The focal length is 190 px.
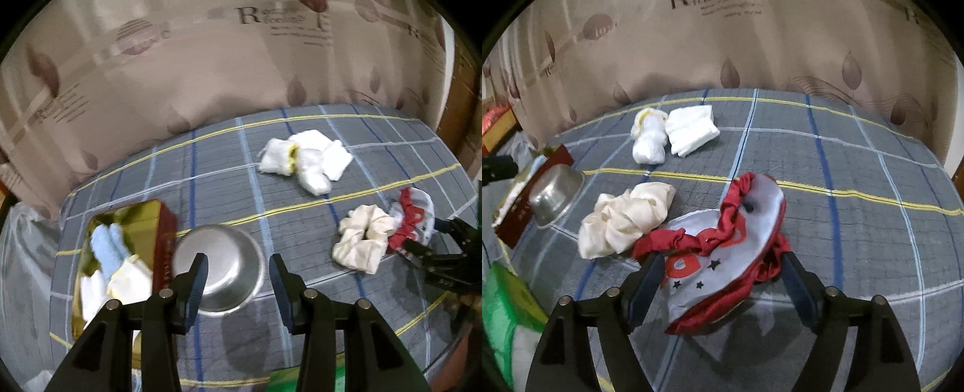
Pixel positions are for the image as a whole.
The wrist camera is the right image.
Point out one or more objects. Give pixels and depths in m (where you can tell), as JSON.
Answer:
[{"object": "cream scrunchie", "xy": [627, 220], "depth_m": 0.133}, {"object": "curtain", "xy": [753, 45], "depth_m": 0.258}, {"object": "green packet", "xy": [503, 298]}, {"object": "bed", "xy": [859, 169], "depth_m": 0.183}]

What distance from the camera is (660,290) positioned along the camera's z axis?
0.402 feet

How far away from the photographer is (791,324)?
0.097 m

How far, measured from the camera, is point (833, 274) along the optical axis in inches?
4.51

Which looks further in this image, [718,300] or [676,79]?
[676,79]

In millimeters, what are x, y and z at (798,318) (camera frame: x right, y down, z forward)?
(50, 75, 99)

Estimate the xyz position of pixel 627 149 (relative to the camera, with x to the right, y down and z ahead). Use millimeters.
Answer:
(-156, -91, 268)

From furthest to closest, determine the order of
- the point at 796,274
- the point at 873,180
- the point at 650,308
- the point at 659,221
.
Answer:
the point at 873,180 → the point at 659,221 → the point at 650,308 → the point at 796,274

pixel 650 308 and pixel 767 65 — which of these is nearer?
pixel 650 308

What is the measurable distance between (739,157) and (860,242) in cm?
16.1

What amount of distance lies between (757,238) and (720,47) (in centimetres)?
37.6

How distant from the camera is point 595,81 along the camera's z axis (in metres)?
0.345

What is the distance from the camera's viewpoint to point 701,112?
25.5 cm

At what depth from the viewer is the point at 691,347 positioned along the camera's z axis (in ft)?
0.313

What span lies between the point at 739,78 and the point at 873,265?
389 millimetres

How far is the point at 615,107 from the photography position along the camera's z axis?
413 mm

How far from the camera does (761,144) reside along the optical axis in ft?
0.748

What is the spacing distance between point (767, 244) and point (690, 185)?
11.8 centimetres
